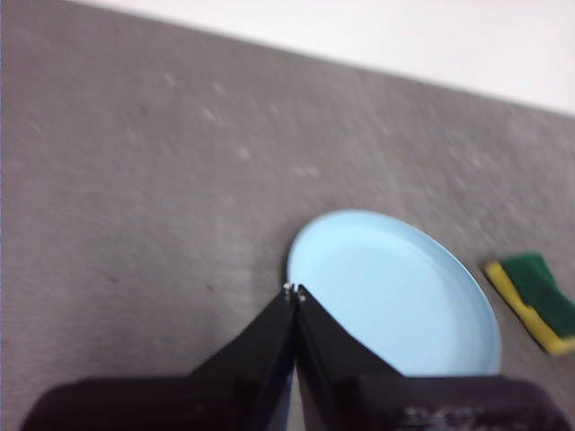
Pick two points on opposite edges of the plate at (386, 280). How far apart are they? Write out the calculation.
True span: about 20.7 cm
Edges: (309, 224), (498, 367)
Span in pixels = sqrt((498 - 309)^2 + (367 - 224)^2) = 237 px
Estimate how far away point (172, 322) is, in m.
0.304
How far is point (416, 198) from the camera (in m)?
0.522
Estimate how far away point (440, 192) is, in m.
0.550
